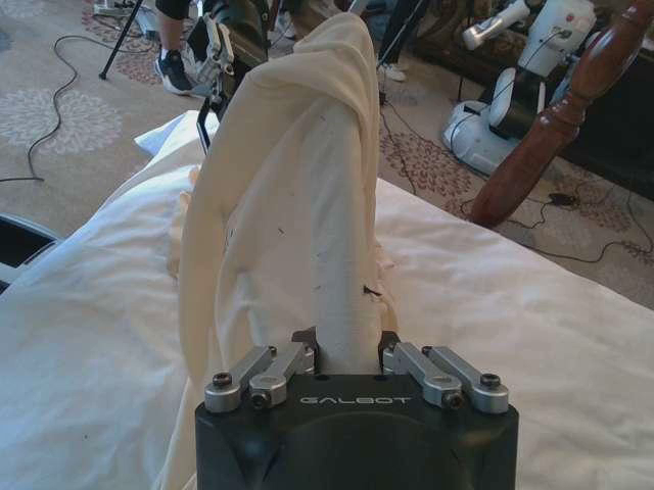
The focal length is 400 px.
1. Tell me which of the spot at pixel column 31, row 172 and the spot at pixel column 595, row 402 is more distant from the lens. Use a full sentence.
When the spot at pixel column 31, row 172 and the spot at pixel column 595, row 402 are compared by camera distance, the farther is the spot at pixel column 31, row 172.
2. Tell me the distance from the viewpoint to the spot at pixel column 61, row 286. (in metres) Use a full sentence.
From the viewpoint of this photo, the spot at pixel column 61, row 286 is 0.51 meters away.
3. depth of the spot at pixel column 488, row 264
(in metres) Use a full sentence.
The camera is separated from the spot at pixel column 488, row 264 by 0.77 meters.
4. Give me the depth of the spot at pixel column 573, row 28. (in metres) Use a full sentence.
The z-distance from the camera to the spot at pixel column 573, row 28 is 2.11 meters.
